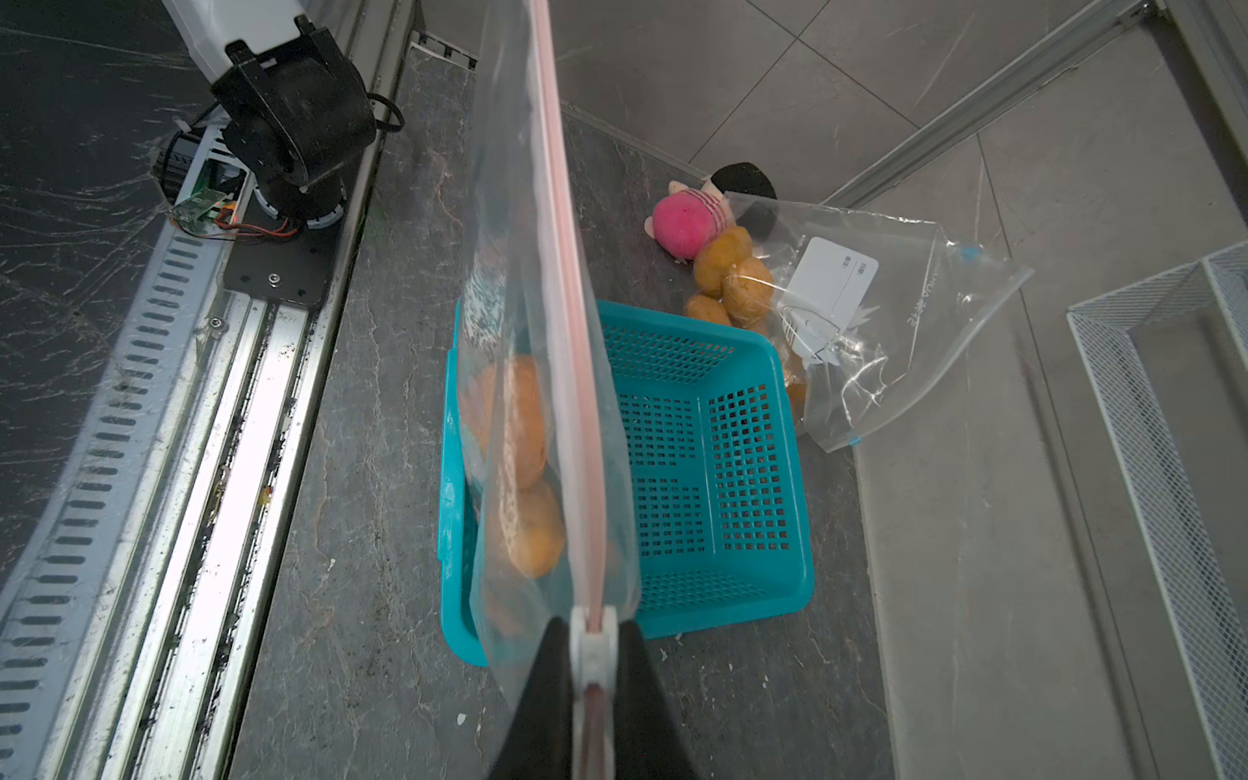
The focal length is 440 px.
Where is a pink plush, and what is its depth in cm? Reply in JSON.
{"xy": [691, 218], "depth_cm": 54.5}
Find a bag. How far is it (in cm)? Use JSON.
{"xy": [873, 304], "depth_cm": 46.4}
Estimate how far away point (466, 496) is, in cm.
30.0
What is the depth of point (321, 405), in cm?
36.7
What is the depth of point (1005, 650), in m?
0.50
